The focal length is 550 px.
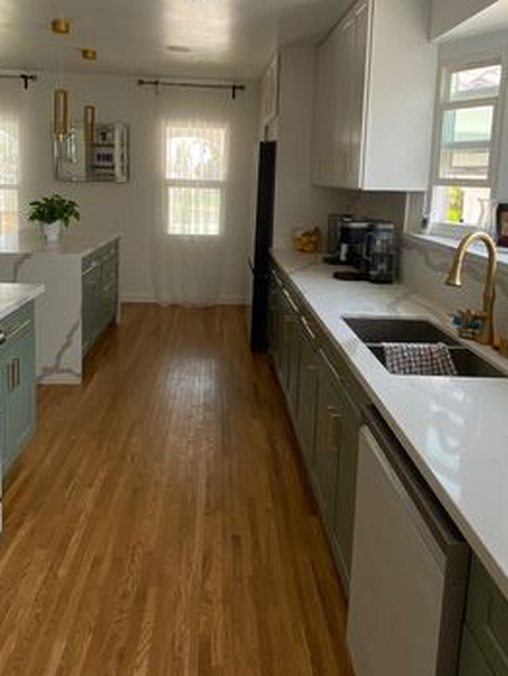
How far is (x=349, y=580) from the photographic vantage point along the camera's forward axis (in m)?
1.92

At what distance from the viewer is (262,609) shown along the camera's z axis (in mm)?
2120

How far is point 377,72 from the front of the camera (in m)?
2.76

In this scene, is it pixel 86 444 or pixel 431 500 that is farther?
pixel 86 444

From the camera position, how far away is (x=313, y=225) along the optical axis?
14.3 ft

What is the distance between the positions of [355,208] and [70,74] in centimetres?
371

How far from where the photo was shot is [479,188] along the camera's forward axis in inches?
106

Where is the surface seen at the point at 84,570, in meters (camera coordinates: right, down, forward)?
(-0.65, 0.85, 2.26)

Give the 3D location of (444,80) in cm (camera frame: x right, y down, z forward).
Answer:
(104, -142, 278)

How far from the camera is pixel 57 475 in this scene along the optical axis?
9.50ft

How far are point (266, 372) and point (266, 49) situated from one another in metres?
2.68

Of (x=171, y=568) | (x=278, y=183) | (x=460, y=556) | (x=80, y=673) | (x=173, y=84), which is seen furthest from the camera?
(x=173, y=84)

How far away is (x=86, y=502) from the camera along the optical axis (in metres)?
2.69

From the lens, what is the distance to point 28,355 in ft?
8.98

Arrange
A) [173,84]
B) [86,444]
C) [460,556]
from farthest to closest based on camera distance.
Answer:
[173,84]
[86,444]
[460,556]

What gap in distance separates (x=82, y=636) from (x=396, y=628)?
3.62 ft

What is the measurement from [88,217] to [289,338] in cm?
368

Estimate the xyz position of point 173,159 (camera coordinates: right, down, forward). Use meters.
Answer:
(-0.92, -2.07, 5.94)

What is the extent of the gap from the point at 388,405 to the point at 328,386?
0.76 metres

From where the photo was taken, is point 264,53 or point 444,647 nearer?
point 444,647

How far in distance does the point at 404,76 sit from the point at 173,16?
1.68 metres

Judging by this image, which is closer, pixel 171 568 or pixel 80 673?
pixel 80 673

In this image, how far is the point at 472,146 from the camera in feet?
8.83
